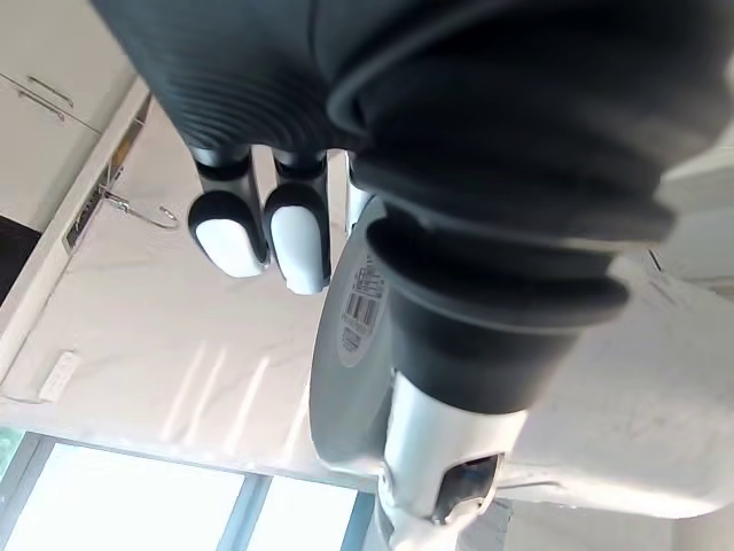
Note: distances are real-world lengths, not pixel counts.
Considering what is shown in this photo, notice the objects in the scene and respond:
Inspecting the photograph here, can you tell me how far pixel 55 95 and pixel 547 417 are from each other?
1533mm

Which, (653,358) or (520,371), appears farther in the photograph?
(653,358)

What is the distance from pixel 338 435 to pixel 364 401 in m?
0.018

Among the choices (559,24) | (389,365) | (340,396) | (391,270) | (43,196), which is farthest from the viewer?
(43,196)

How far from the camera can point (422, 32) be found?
0.154 ft

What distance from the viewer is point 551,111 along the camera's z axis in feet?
0.155

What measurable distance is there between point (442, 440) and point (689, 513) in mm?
116

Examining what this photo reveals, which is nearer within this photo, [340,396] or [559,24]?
[559,24]

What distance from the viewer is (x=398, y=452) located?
0.270 ft

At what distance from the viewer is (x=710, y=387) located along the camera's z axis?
102 millimetres

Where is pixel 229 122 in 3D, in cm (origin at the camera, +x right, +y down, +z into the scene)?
(-3.1, -3.5, 7.4)

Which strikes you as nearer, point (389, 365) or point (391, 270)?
point (391, 270)

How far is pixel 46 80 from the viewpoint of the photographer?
1029mm

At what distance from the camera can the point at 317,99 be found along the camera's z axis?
64 millimetres

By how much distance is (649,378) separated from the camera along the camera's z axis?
9.8 centimetres

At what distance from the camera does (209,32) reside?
0.055 metres

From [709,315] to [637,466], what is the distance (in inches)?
2.06

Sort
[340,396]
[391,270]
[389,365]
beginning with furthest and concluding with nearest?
[340,396] → [389,365] → [391,270]

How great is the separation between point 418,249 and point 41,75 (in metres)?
1.510

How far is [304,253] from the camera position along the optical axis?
0.117m

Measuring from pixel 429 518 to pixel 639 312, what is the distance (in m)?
0.081

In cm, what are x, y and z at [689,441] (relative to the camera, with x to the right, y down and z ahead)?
(9.5, 4.7, 10.5)

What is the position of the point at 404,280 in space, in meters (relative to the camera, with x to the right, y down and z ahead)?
(0.005, -0.001, 0.061)
